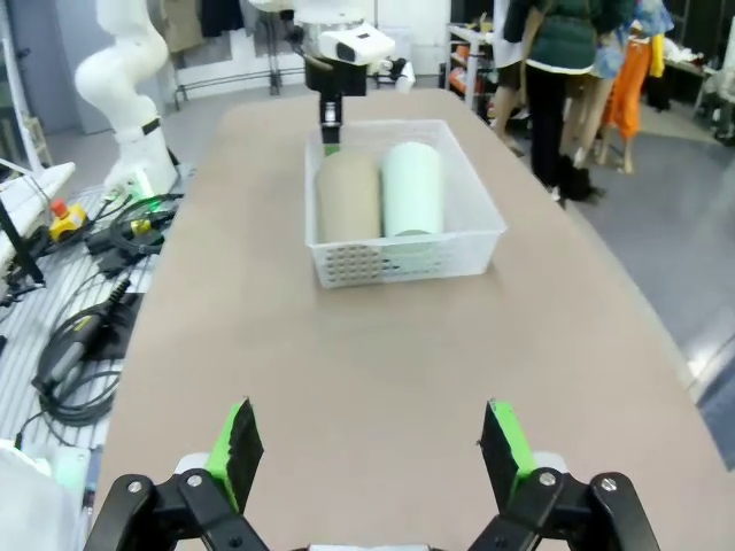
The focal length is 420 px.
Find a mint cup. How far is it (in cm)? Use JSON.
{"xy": [411, 189], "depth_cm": 47.8}
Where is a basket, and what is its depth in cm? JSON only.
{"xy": [402, 258], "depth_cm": 44.0}
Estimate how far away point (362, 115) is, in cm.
86.5
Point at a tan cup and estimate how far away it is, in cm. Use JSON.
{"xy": [348, 195], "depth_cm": 46.3}
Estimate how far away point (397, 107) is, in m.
0.91
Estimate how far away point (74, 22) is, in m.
2.55
